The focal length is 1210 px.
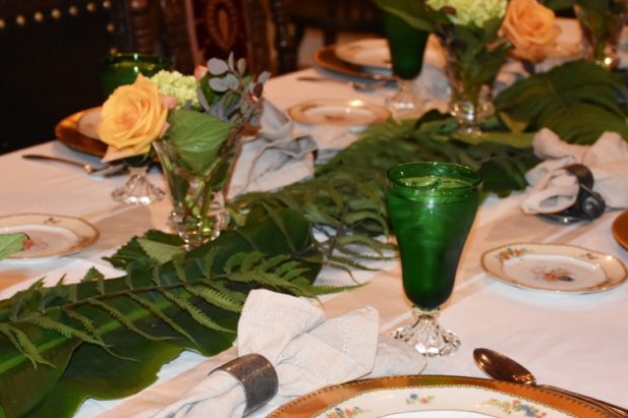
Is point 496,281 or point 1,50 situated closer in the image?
point 496,281

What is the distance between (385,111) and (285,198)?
0.61 m

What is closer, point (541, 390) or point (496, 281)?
point (541, 390)

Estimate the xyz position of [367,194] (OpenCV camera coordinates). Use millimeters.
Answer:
(60, -16, 1345)

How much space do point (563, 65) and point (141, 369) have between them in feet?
3.50

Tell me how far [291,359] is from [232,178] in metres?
0.53

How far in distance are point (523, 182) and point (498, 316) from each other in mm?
404

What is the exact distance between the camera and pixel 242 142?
1.43 metres

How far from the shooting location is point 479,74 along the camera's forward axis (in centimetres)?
170

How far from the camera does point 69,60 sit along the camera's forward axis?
2.03 metres

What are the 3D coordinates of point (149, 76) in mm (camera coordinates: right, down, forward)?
(-185, -148, 1365)

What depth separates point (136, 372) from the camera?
40.2 inches

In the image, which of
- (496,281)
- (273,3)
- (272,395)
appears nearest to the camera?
(272,395)

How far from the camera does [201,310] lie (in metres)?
1.13

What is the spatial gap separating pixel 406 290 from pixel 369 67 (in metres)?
1.12

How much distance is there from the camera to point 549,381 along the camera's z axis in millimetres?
1030

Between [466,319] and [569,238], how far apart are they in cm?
28

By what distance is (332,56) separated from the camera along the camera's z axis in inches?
87.6

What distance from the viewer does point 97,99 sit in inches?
81.7

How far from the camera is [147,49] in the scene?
85.6 inches

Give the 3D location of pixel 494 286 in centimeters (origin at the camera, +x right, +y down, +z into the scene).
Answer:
(18, 8, 124)

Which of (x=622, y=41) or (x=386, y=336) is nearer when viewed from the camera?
(x=386, y=336)

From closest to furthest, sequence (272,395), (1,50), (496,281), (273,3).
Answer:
(272,395), (496,281), (1,50), (273,3)
